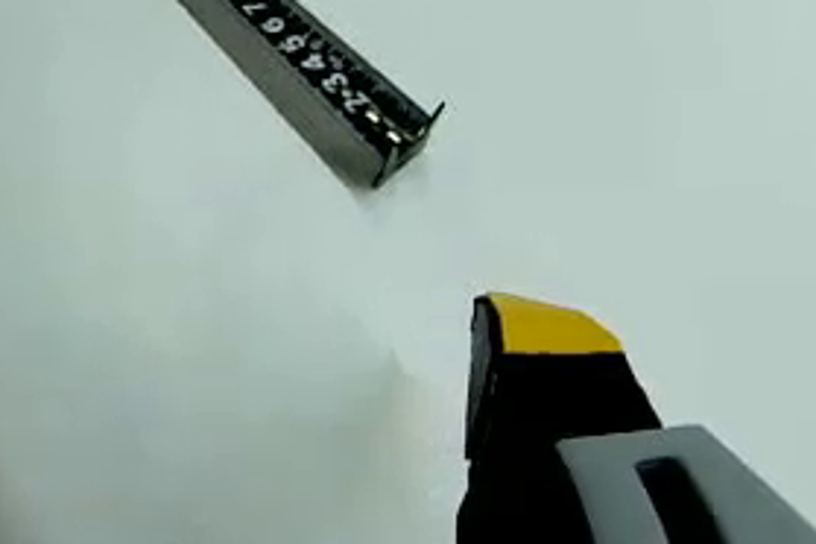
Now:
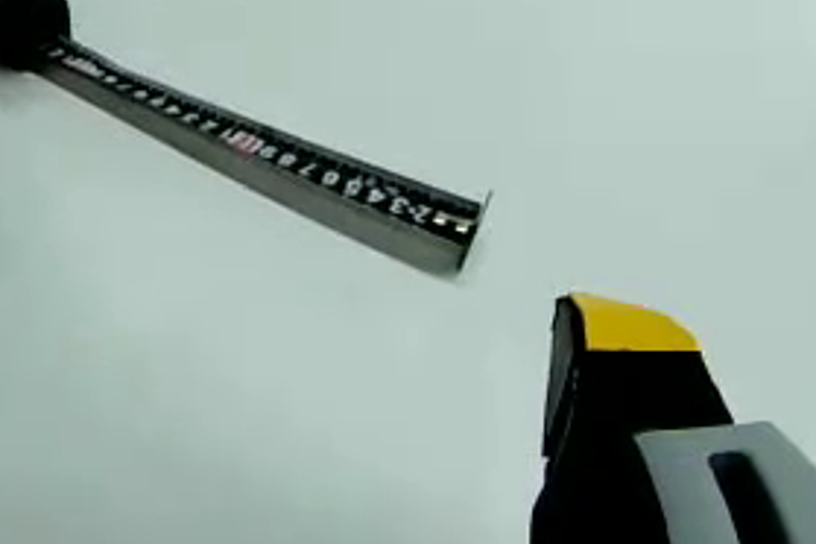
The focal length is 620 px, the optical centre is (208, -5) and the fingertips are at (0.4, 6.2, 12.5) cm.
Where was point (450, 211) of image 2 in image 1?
[390, 111]
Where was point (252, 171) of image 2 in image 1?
out of view
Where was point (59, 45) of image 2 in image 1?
out of view
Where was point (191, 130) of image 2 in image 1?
out of view
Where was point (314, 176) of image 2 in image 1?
[257, 18]
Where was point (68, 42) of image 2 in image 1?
out of view
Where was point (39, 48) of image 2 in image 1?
out of view
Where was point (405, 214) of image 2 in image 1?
[335, 95]
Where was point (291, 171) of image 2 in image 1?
[235, 4]
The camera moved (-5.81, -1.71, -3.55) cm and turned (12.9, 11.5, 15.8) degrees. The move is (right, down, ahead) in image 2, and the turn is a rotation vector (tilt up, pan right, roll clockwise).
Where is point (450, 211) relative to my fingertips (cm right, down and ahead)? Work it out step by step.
In image 1: (390, 111)
Lens distortion: too large to triangulate
Estimated depth ≈ 21.1 cm
Right of the camera ≈ 9.1 cm
Down from the camera ≈ 8.1 cm
Offset = (right, down, depth) - fingertips = (9.1, 8.1, 21.1) - (0.4, 6.2, 12.5) = (8.7, 1.9, 8.6) cm
Would closing now pinch that exact spot? no
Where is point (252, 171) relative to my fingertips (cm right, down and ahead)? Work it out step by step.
In image 1: out of view, so can't triangulate
Estimated depth ≈ 25.0 cm
Right of the camera ≈ 1.9 cm
Down from the camera ≈ 7.3 cm
Offset = (right, down, depth) - fingertips = (1.9, 7.3, 25.0) - (0.4, 6.2, 12.5) = (1.5, 1.1, 12.5) cm
Would closing now pinch that exact spot? no
